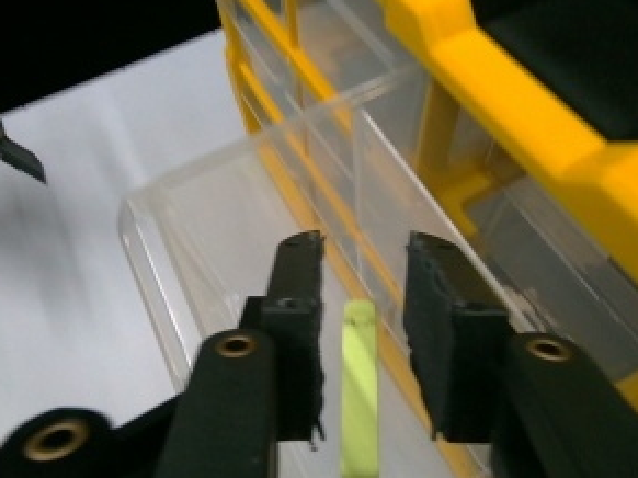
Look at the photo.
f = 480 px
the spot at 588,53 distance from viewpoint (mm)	129
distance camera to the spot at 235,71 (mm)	419
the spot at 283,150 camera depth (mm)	144
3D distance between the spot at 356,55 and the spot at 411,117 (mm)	55
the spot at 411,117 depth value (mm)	167
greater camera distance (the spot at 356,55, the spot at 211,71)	spot at 211,71
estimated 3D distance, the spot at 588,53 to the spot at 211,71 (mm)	525
